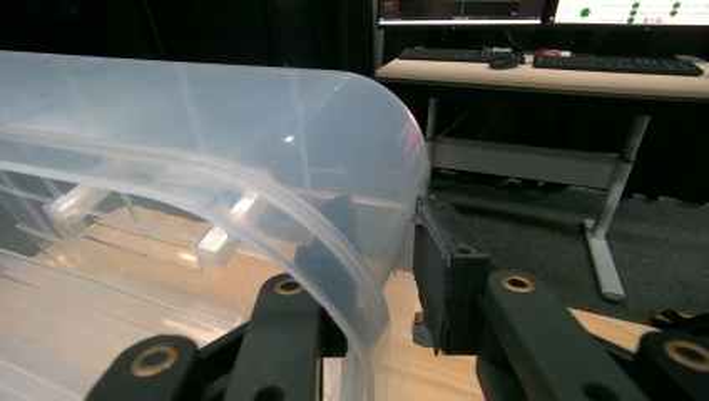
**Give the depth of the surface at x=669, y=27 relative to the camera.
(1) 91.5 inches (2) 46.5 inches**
2

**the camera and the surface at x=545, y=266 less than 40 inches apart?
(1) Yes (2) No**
2

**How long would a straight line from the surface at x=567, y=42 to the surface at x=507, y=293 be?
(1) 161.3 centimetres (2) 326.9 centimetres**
1

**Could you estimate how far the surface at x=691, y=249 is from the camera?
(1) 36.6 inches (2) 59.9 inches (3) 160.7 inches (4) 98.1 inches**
2

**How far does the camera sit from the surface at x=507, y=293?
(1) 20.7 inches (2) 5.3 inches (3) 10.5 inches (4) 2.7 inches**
4

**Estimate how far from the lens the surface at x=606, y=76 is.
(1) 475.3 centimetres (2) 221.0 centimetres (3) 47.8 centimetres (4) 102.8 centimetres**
4

